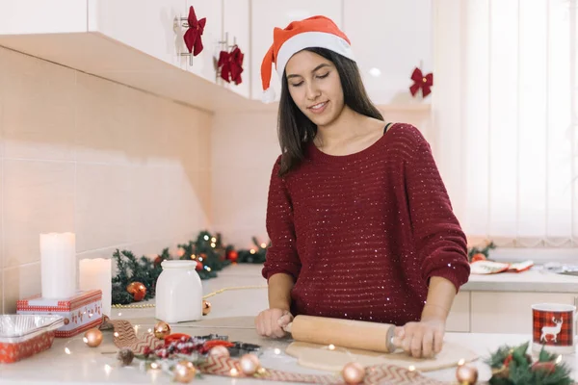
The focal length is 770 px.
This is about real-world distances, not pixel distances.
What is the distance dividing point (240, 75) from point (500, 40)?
1.08 metres

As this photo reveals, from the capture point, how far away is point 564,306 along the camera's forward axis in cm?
140

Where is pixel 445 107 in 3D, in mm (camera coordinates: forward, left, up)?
(2996, -613, 334)

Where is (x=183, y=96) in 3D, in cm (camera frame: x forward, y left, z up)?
(265, 37, 33)

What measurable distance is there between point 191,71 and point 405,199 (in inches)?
30.1

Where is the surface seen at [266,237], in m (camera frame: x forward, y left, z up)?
(3.18, 0.09, -0.19)

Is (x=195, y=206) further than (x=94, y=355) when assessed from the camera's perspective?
Yes

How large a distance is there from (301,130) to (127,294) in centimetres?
69

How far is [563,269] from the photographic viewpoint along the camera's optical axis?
2.66 m

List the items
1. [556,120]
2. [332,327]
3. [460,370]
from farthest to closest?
[556,120], [332,327], [460,370]

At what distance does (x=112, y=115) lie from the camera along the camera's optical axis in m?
2.22

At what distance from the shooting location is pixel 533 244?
9.53ft

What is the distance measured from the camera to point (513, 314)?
8.02ft

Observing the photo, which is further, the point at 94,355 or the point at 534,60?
the point at 534,60

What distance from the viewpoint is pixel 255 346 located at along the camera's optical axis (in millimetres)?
1437

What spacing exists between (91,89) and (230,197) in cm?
121

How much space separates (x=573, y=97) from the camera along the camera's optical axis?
2875 millimetres

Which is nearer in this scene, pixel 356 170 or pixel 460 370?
pixel 460 370

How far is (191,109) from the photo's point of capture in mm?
2980

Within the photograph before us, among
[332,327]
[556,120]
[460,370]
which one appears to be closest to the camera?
[460,370]

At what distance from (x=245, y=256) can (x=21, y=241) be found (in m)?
1.43

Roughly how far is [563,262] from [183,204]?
4.76 ft

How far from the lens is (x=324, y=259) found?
5.22ft
